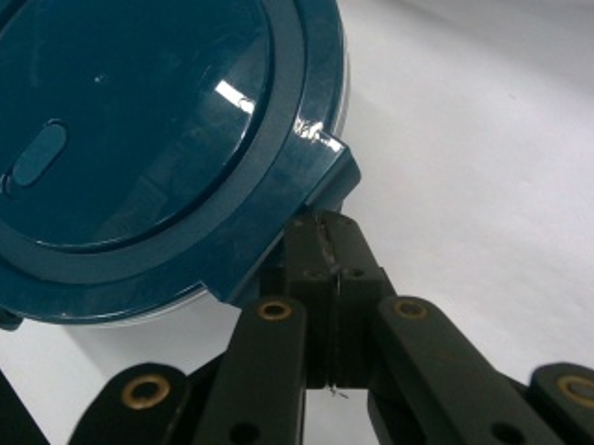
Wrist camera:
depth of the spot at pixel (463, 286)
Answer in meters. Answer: 0.154 meters
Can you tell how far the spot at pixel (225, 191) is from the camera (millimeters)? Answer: 109 millimeters
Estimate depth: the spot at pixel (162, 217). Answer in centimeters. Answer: 10.9 centimeters
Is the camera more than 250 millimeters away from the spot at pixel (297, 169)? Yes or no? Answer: no
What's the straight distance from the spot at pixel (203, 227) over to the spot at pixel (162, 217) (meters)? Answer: 0.012 meters
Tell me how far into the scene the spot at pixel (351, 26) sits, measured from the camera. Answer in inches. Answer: 7.5 inches
